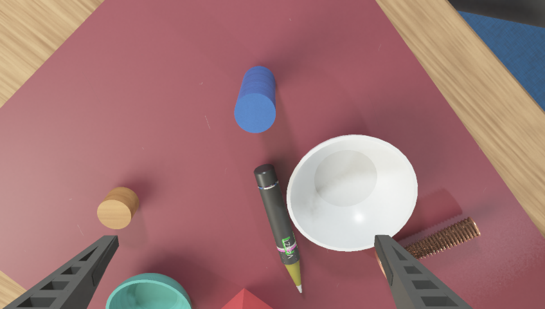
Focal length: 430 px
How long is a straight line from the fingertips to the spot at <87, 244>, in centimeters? The gap from the gripper tips to the spot at <87, 244> is around 29.6 cm.
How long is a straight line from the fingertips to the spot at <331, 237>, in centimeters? The gap from the gripper tips to the spot at <331, 237> is around 21.5 cm.
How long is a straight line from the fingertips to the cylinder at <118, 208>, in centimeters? The gap from the gripper tips to the cylinder at <118, 208> is around 23.0 cm.
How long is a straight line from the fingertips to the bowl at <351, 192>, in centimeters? The gap from the gripper tips to the bowl at <351, 192> is around 22.7 cm.
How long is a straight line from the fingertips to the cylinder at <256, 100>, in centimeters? The gap from the gripper tips to the cylinder at <256, 100> is around 11.7 cm.
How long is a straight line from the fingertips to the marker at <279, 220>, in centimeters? The gap from the gripper tips to the marker at <279, 220> is around 20.8 cm.
